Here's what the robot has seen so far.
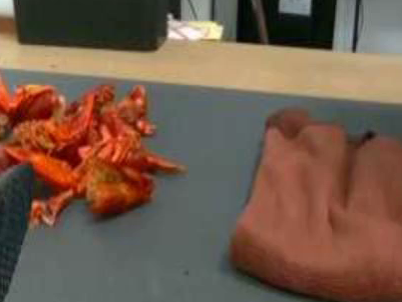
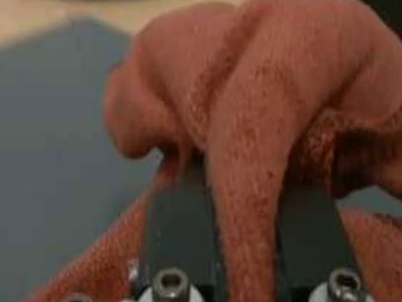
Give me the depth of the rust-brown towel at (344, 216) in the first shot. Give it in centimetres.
31 centimeters
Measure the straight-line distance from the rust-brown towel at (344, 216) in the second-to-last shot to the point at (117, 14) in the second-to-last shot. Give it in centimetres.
53 centimeters
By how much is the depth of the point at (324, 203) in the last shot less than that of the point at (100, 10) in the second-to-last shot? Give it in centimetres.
64 centimeters
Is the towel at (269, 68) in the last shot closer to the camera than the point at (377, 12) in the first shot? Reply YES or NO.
YES
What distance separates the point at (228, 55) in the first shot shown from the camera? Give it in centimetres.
78 centimeters
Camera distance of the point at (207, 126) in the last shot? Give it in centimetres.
13 centimeters
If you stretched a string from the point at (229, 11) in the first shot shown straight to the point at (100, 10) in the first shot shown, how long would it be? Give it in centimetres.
194 centimeters
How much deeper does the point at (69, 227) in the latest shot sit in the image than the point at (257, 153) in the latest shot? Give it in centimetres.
16 centimeters
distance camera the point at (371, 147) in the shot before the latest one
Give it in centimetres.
40 centimeters
